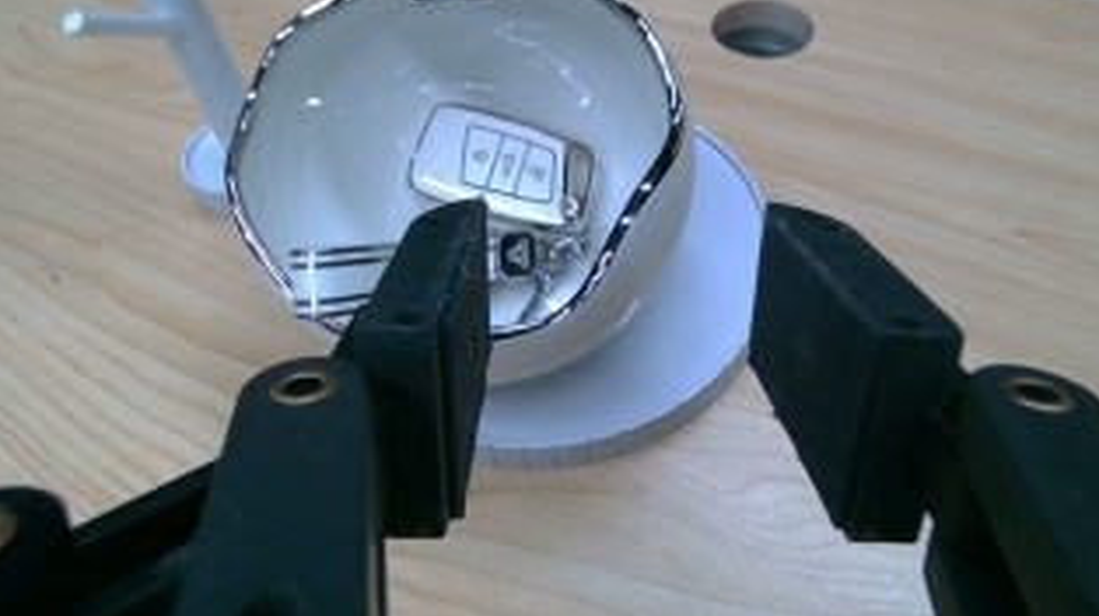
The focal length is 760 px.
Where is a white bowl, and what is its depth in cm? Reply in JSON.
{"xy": [474, 78], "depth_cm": 27.8}
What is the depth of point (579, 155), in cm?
27.0
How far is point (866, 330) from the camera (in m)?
0.075
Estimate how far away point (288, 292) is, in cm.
20.1
